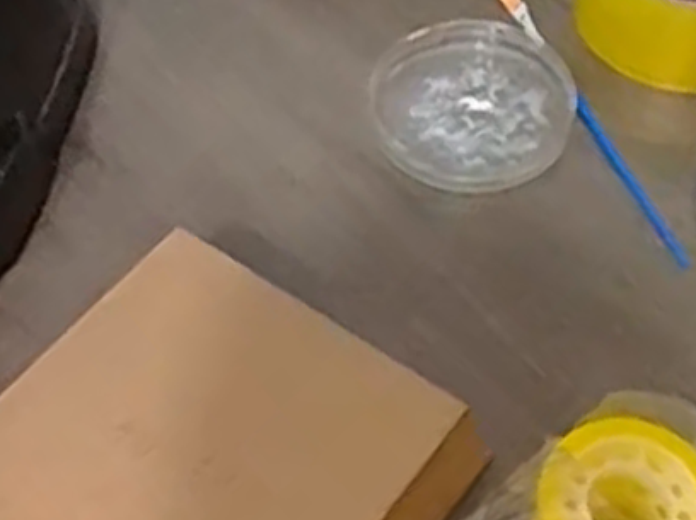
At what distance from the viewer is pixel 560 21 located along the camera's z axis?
0.52 meters

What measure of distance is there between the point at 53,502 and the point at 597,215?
0.759 feet

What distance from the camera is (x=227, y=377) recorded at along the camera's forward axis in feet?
1.23

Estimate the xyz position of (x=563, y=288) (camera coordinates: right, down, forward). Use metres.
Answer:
(0.084, 0.011, 0.445)

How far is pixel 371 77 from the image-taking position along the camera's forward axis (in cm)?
49.6

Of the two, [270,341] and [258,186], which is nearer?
[270,341]

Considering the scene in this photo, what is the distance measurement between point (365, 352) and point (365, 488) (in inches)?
1.80

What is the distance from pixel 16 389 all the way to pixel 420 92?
0.696 feet

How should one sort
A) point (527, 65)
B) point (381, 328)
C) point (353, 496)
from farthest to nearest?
point (527, 65) > point (381, 328) > point (353, 496)

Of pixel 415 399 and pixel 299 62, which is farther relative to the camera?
pixel 299 62

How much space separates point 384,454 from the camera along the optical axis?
35.5cm

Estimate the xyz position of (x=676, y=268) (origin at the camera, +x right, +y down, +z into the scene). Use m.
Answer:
(0.127, 0.003, 0.443)

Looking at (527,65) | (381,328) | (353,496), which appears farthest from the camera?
(527,65)

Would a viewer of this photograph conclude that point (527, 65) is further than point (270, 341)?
Yes

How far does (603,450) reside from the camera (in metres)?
0.34

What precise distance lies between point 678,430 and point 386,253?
159 millimetres

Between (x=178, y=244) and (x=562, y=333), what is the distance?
0.15 meters

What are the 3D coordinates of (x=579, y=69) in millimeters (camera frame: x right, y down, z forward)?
(102, -84, 502)

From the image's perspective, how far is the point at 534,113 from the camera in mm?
488

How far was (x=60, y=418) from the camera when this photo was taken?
1.215 feet

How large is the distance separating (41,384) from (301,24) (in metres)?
0.23

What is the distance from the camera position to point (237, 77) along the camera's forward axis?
1.695 ft

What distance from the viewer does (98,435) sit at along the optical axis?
0.37m
